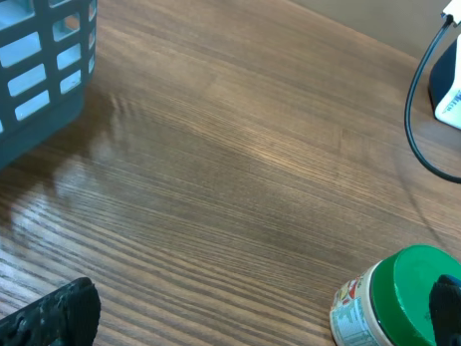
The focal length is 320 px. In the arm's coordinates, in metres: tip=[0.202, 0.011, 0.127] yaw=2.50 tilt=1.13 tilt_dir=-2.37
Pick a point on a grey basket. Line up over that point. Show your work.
Grey basket: at (21, 41)
Spot straight below the gripper: below the picture
Error right in the picture ≈ -0.128 m
Error up in the picture ≈ 0.134 m
Picture right, in the arm's axes = (cos(yaw), sin(yaw)) = (cos(2.50), sin(2.50)) = (-0.801, 0.598)
Picture up, in the arm's axes = (-sin(yaw), cos(yaw)) = (-0.598, -0.801)
Move = error right × picture right + error up × picture up = -0.128 × (-0.801, 0.598) + 0.134 × (-0.598, -0.801) = (0.022, -0.184) m
Goal = tip + move = (0.202, 0.011) + (0.022, -0.184) = (0.224, -0.173) m
Length of the move = √(0.022² + (-0.184)²) = 0.185 m
Lined up before the move (within 0.02 m)? 0.185 ≥ 0.02, so no
